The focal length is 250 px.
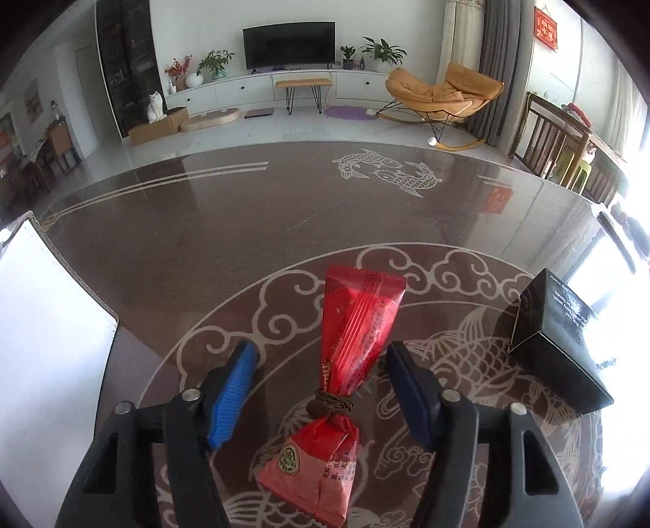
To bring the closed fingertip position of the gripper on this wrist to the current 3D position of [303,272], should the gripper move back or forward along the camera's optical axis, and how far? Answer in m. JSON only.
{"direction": "forward", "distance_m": 0.029}

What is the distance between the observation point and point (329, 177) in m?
0.23

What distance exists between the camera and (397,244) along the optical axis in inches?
6.85

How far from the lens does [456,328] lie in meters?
0.13

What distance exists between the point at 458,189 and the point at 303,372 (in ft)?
0.78

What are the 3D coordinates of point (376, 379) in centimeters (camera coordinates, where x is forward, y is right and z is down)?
(11.8, 2.9, 4.9)

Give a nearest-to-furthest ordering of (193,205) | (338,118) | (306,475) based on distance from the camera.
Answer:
(306,475) → (193,205) → (338,118)

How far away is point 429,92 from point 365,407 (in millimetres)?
1974

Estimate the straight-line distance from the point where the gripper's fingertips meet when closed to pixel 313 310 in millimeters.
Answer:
22

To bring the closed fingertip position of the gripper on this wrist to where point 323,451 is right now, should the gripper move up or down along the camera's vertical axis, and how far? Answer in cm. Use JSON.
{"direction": "down", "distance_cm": 2.6}

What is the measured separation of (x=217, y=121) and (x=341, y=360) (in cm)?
247.2

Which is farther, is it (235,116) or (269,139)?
(235,116)

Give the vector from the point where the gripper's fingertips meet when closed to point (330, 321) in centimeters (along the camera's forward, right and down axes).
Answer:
(-1.9, 0.6, -1.7)

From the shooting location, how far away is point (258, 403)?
111 mm

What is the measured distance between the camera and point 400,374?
3.66 inches

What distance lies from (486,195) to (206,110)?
2.81 meters

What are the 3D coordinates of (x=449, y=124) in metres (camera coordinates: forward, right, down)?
(1.847, 1.289, -1.553)

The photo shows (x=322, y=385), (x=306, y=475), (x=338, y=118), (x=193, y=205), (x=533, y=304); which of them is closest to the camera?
(x=306, y=475)

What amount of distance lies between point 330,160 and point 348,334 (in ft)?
0.70

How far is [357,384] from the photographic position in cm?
9.7

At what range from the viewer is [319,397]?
0.09m

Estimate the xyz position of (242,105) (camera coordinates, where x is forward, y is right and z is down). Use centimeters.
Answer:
(198.6, -76.8, -178.9)

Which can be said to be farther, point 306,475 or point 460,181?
point 460,181

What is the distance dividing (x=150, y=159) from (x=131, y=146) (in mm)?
906

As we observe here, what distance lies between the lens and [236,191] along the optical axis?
218mm

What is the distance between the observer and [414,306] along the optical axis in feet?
0.47

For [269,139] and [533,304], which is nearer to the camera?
[533,304]
